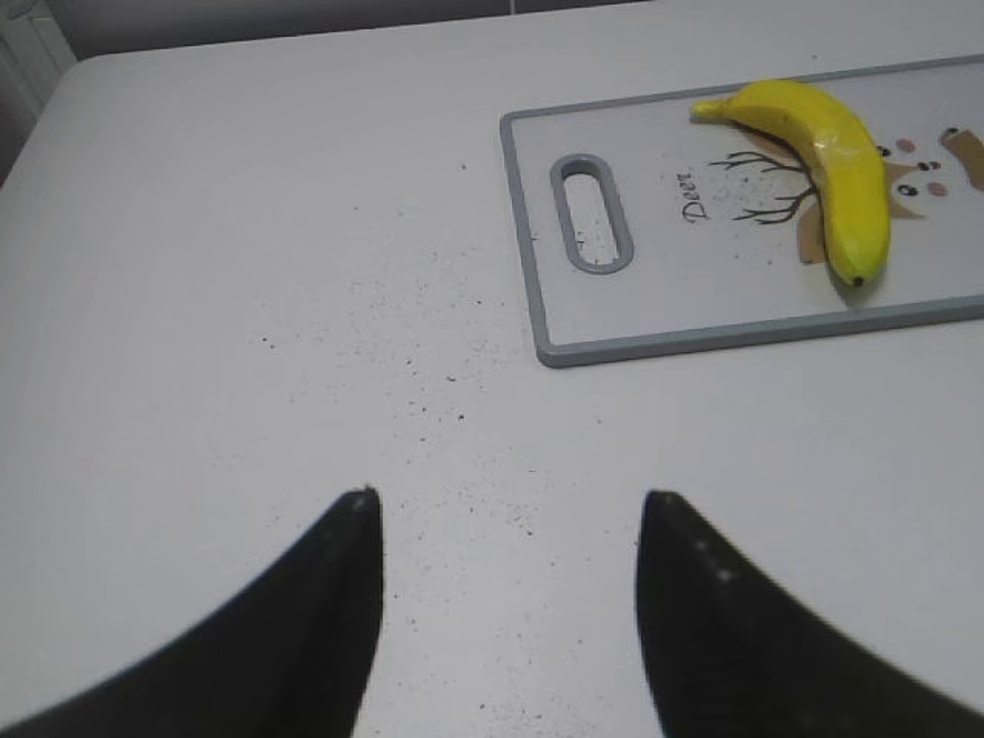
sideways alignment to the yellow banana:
Right 0.191 metres.
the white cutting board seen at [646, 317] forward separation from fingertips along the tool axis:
0.299 metres.
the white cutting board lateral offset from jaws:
Right 0.079 metres.
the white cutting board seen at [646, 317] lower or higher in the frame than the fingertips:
Higher.
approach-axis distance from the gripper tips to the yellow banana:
0.353 metres.
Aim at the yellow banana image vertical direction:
Up.
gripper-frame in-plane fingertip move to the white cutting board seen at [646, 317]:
Right 0.079 metres / down 0.060 metres.
